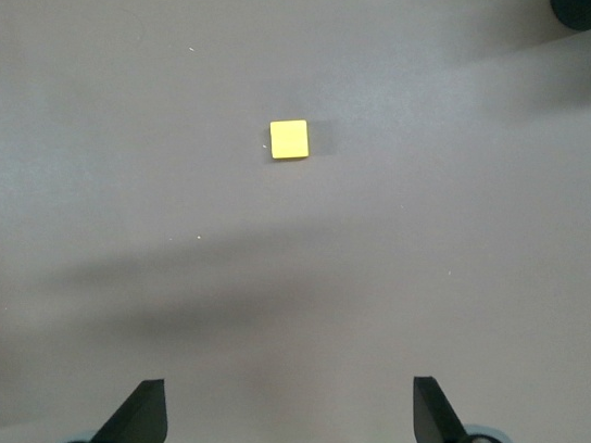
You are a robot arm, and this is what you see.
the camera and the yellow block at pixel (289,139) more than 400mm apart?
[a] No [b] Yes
[b] Yes
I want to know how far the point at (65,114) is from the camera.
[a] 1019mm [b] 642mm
[b] 642mm
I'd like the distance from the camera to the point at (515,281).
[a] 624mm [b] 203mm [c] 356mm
[a] 624mm
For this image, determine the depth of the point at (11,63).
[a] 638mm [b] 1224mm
[a] 638mm
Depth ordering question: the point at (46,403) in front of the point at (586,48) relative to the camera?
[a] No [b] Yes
[a] No
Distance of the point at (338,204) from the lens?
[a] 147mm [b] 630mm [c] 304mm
[b] 630mm
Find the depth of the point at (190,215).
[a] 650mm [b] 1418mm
[a] 650mm
